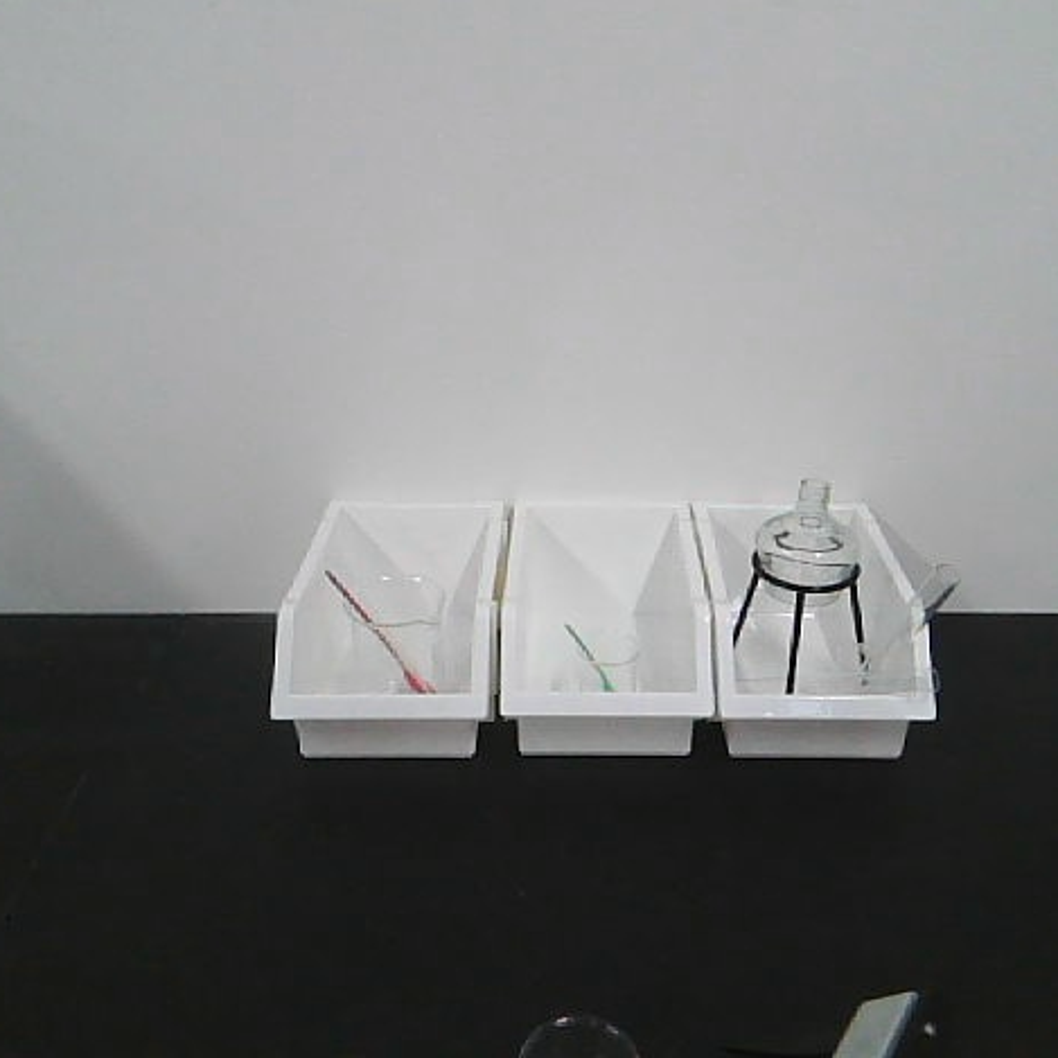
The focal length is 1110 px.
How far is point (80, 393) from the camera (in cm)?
94.4
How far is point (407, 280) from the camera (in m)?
0.900
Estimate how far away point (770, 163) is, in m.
0.864
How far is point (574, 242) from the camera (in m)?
0.894
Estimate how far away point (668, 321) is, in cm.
91.5
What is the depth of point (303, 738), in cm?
82.6
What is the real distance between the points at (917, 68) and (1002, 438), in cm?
31.8
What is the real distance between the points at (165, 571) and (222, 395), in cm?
18.6
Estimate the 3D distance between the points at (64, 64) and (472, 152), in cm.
31.0
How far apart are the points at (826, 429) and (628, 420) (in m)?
0.170
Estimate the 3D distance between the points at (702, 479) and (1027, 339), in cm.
29.5
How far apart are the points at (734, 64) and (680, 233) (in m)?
0.130
